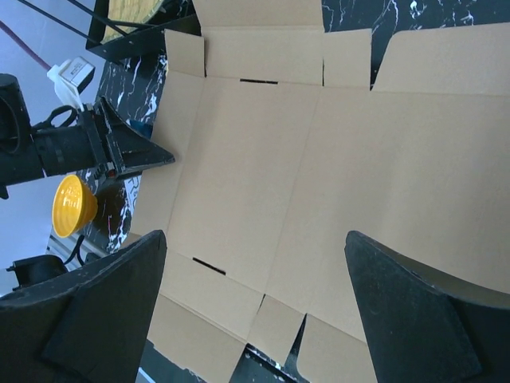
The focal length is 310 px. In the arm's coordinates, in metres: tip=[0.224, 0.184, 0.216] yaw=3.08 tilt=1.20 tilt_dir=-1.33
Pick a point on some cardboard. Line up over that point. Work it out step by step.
Cardboard: pixel (319, 159)
Where the gripper would land: (378, 250)
Gap right in the image: about -0.057 m
Gap up in the image: about 0.105 m
Image right, in the arm's axes = (cos(yaw), sin(yaw)) = (cos(3.08), sin(3.08)) = (-0.998, 0.062)
Image up, in the arm's axes = (-sin(yaw), cos(yaw)) = (-0.062, -0.998)
Move = gap right * image right + gap up * image up = -0.057 * (-0.998, 0.062) + 0.105 * (-0.062, -0.998) = (0.050, -0.108) m
Goal = tip + move = (0.224, 0.184) + (0.050, -0.108) = (0.274, 0.076) m
Length of the move = sqrt(0.050^2 + (-0.108)^2) = 0.119 m
Already lined up (within 0.02 m)? 0.119 >= 0.02, so no
